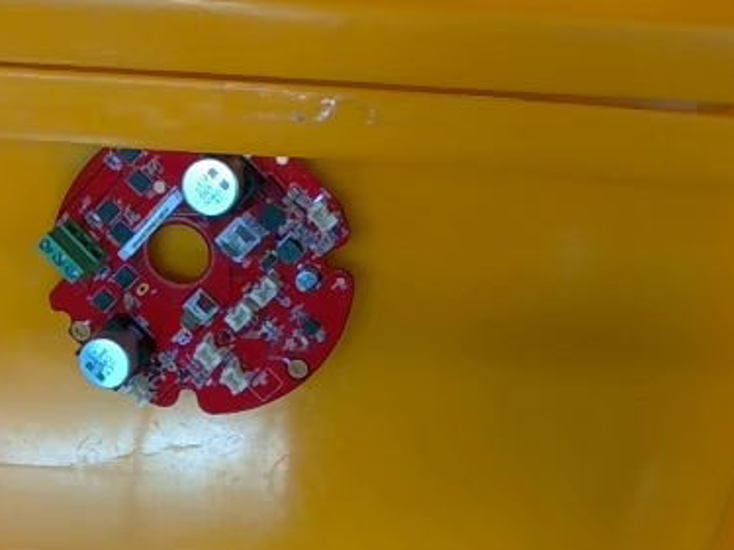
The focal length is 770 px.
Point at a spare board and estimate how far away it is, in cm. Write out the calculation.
Position in the image: (206, 278)
Edges: (62, 276), (353, 291)
Size in pixels = √((353 - 62)² + (291 - 276)²) = 291 px
Physical size ≈ 8.6 cm
Depth = focal length × physical size / size in pixels = 770 × 8.6 / 291 = 22.8 cm
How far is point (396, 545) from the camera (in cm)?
28.8
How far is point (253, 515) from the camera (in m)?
0.282
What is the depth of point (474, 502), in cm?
27.9
